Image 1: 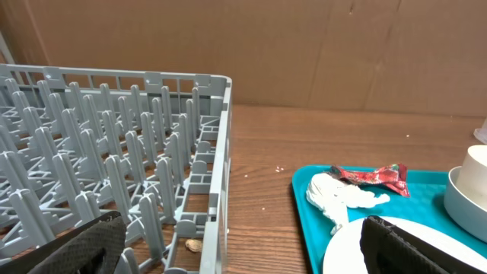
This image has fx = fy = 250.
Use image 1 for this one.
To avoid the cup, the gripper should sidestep left.
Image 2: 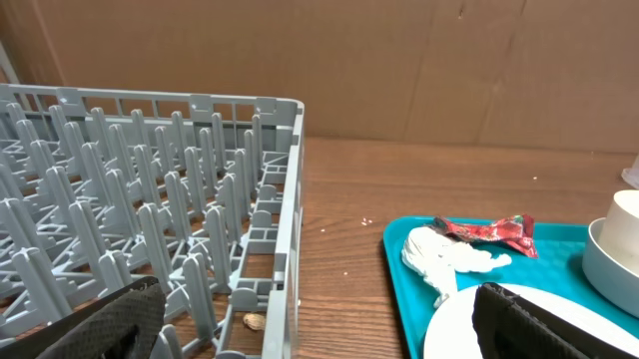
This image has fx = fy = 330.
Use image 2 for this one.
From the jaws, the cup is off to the right as seen in the photo.
